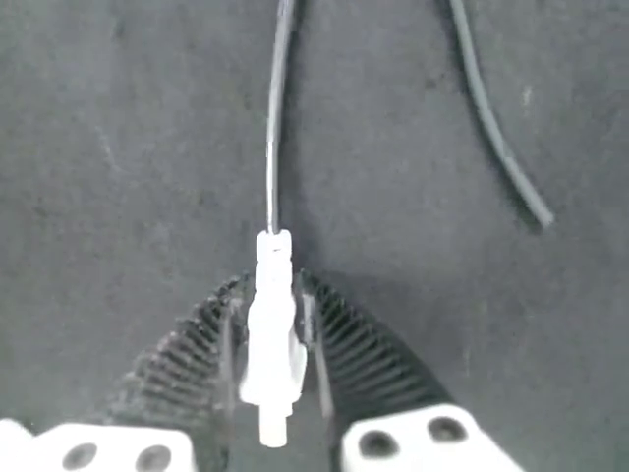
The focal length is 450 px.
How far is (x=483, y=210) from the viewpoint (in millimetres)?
110

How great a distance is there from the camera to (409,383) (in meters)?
0.089

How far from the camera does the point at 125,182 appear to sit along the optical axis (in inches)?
4.07

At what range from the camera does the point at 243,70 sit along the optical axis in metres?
0.096

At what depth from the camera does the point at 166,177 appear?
0.104m

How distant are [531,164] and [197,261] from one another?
84 mm

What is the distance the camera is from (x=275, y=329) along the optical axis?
4.29 inches

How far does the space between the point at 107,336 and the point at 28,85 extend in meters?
0.063

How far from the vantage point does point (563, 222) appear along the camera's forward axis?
0.112 meters

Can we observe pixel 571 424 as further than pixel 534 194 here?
Yes

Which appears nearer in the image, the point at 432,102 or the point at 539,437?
the point at 432,102

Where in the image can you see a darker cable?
[491, 129]

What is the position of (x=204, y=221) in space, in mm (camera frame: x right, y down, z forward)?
(-25, -2, 108)

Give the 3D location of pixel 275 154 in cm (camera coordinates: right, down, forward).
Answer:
(-0.8, -1.7, 10.1)

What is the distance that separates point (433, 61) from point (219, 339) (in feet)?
0.254

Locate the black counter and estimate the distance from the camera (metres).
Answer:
[109, 129], 0.099 metres

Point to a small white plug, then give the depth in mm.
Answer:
[270, 344], 109 mm

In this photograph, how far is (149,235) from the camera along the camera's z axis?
0.355 ft

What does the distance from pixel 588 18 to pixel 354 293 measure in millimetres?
81

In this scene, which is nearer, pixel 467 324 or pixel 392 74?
pixel 392 74
